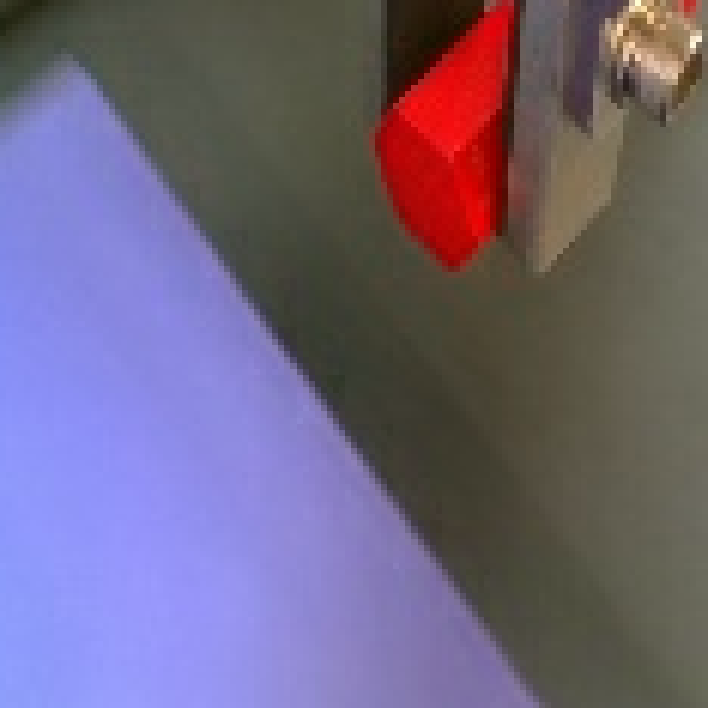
Estimate the distance from the camera to pixel (408, 505).
Options: 12.2cm | 17.5cm | 35.7cm | 25.0cm
17.5cm
Estimate the distance from the camera to pixel (662, 154).
Options: 9.4cm | 20.4cm
20.4cm
Estimate the distance from the camera to pixel (299, 668).
Options: 26.6cm | 10.9cm | 7.0cm | 17.0cm
10.9cm
Estimate the distance from the camera to pixel (668, 239).
Options: 11.4cm | 19.5cm
19.5cm
Estimate the distance from the camera to pixel (311, 190).
Options: 12.6cm | 53.7cm | 20.5cm | 33.2cm
20.5cm
